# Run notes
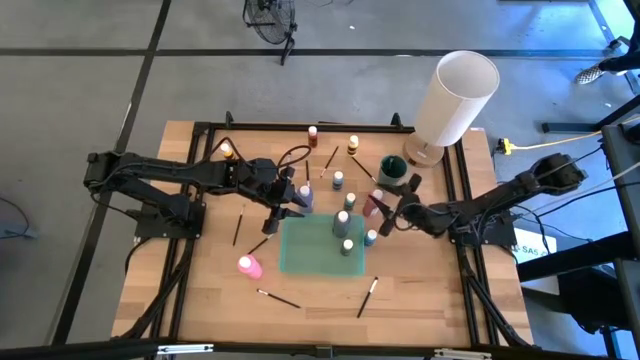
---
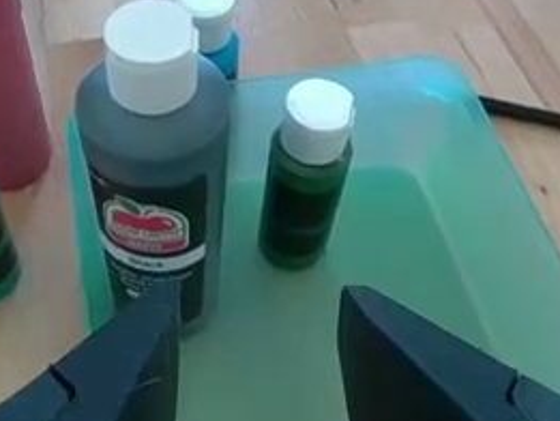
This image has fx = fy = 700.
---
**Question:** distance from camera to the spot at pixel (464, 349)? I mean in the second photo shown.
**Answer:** It's 8 cm away.

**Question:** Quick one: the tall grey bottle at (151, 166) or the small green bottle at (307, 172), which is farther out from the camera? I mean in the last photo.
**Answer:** That would be the small green bottle.

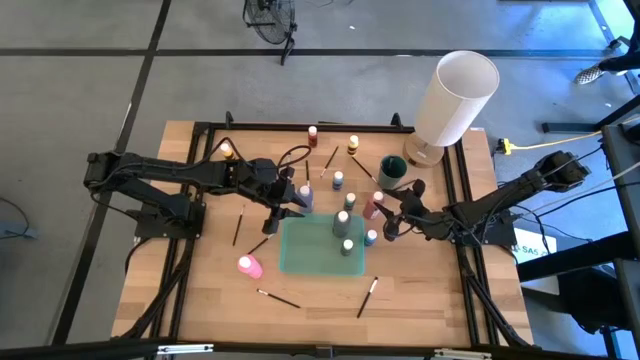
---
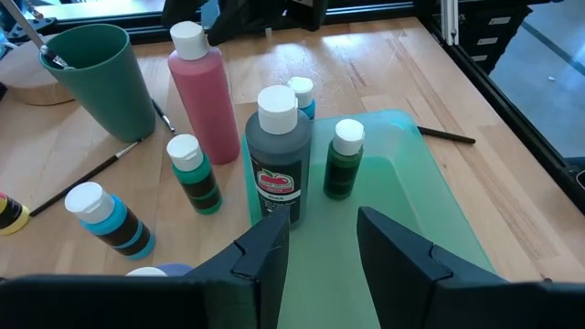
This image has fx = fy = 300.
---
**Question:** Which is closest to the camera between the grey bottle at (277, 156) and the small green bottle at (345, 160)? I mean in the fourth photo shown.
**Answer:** The grey bottle, I think.

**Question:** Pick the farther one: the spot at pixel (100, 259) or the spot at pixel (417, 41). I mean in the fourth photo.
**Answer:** The spot at pixel (417, 41).

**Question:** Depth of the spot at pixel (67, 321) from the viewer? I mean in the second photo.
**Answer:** It's 31 cm away.

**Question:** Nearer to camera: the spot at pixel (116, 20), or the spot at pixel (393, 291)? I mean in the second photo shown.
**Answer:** The closer one is the spot at pixel (116, 20).

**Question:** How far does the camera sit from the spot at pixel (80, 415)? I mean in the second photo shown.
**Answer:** About 6 cm.

